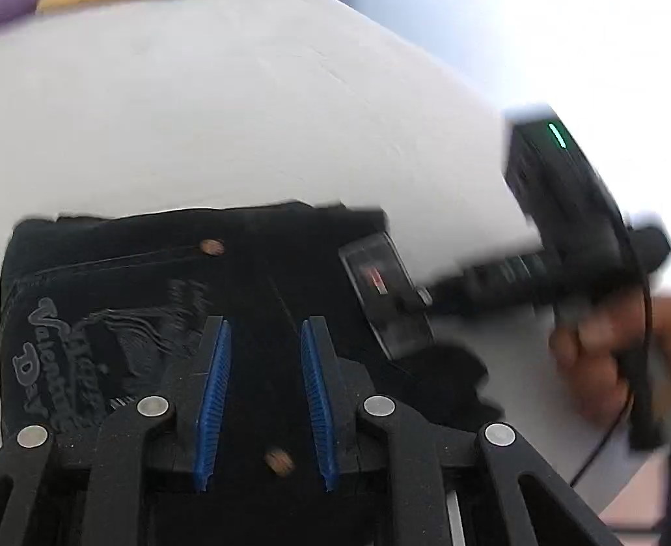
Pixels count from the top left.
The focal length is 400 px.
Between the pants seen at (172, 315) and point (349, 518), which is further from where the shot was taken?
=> The pants seen at (172, 315)
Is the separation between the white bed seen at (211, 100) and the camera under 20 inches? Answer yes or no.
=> Yes
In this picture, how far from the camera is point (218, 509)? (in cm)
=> About 13.2 centimetres
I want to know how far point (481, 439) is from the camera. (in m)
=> About 0.074 metres
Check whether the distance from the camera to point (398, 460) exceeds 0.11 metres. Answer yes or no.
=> No
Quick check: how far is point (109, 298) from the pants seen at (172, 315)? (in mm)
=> About 31 millimetres
